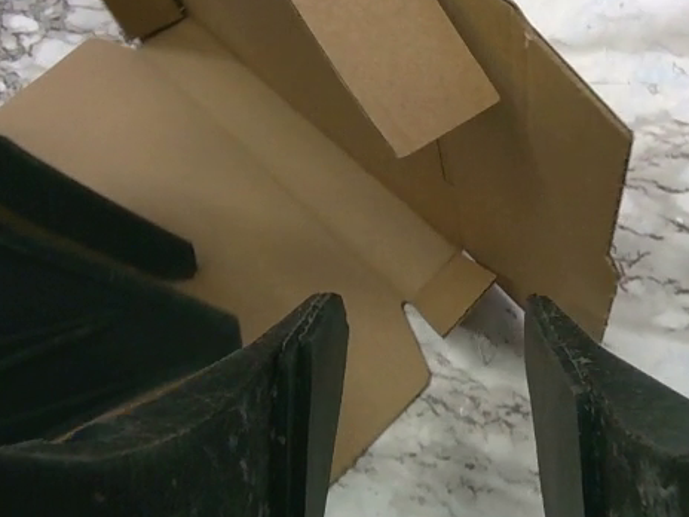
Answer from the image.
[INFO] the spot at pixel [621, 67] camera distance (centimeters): 24.5
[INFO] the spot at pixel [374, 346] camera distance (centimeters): 23.3
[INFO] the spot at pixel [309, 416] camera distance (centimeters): 11.5
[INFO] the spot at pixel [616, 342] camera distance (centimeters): 20.7
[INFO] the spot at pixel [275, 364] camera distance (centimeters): 10.4
